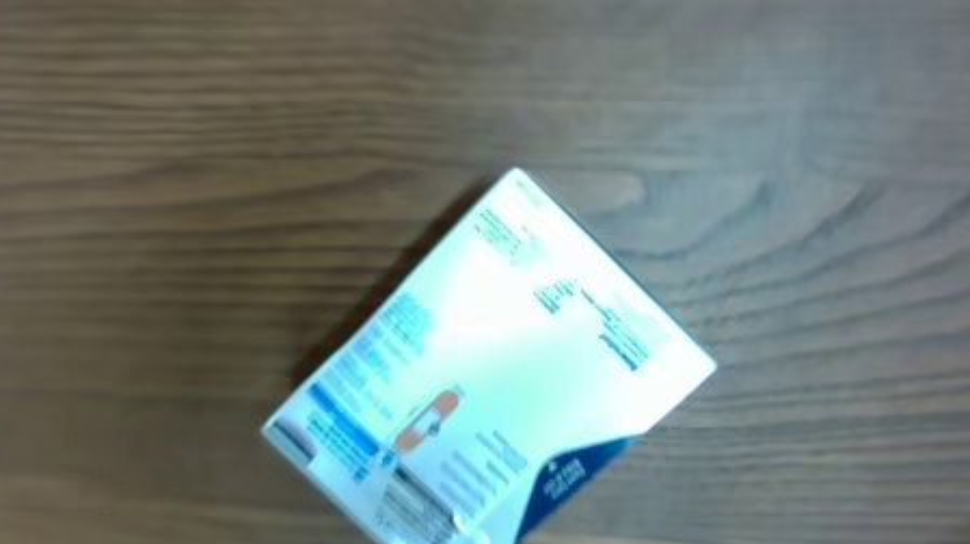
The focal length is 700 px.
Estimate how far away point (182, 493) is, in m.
0.262
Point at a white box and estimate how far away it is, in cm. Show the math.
Location: (521, 361)
Edges: (358, 523), (617, 265)
Size in pixels = sqrt((617 - 358)**2 + (523 - 265)**2) = 366 px
Real size ~ 10.8 cm
Distance = focal length * real size / size in pixels = 700 * 10.8 / 366 = 20.7 cm
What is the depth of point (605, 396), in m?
0.201
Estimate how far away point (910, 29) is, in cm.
20.8
